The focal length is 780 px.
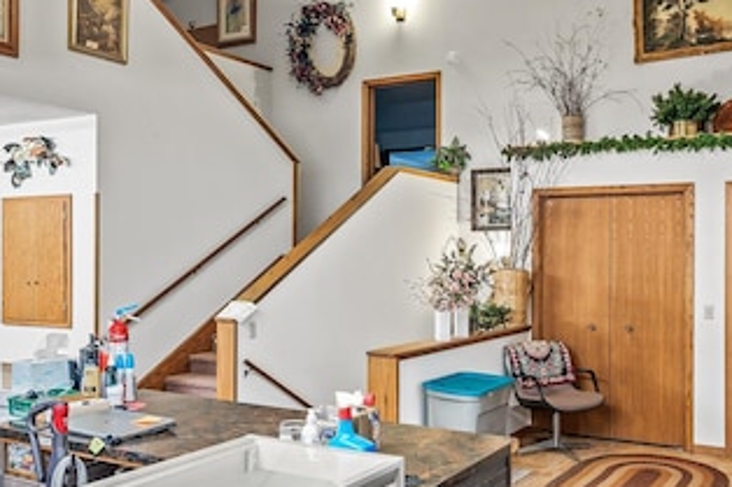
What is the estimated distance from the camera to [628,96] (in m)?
6.29

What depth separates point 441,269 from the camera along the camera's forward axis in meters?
5.96

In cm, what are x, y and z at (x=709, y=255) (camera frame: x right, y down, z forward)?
(256, 9, 557)

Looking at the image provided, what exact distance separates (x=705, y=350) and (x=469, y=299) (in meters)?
1.80

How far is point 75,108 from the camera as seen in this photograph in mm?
5505

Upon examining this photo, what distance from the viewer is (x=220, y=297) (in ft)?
21.8

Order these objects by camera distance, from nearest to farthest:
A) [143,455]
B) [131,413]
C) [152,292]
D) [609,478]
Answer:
[143,455] < [131,413] < [609,478] < [152,292]

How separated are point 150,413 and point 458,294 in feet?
10.7

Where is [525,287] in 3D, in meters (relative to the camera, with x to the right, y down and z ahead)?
(1.33, 0.37, 6.31)

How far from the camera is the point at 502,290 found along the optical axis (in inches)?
249

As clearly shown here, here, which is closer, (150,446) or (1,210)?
(150,446)

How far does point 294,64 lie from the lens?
822cm

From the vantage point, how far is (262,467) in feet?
6.22

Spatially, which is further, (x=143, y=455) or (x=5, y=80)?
(x=5, y=80)

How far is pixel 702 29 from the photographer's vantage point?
5.93m

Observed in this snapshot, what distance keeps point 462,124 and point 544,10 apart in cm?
122

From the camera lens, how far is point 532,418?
19.9 ft

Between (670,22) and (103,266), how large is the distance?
15.4 feet

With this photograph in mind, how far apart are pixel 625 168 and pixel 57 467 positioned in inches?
188

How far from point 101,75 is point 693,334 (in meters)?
4.67

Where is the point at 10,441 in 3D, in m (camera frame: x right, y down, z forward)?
(-1.26, 0.71, 2.91)

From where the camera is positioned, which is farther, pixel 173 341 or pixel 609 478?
pixel 173 341

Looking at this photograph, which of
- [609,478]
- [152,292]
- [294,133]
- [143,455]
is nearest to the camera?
[143,455]
